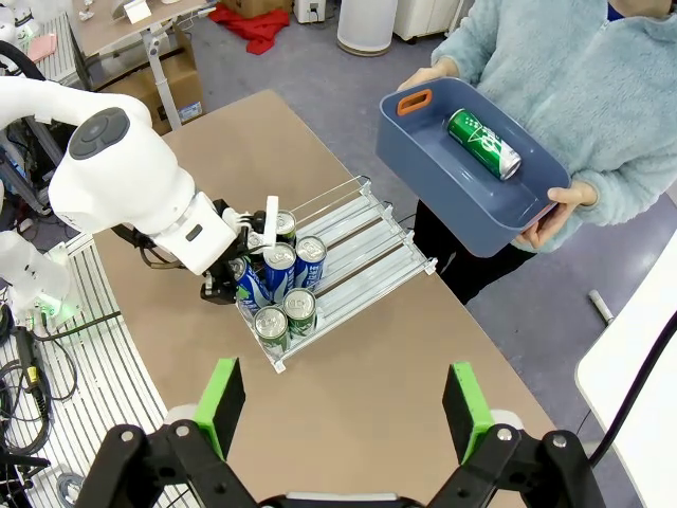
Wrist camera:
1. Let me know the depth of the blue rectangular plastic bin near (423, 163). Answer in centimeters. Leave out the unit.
55.3
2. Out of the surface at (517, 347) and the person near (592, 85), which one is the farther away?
surface at (517, 347)
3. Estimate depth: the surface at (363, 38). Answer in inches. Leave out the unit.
88.0
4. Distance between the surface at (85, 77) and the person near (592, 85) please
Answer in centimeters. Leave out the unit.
216.5
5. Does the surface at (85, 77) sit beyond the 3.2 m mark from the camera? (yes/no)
no
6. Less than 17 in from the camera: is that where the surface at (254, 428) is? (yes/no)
no
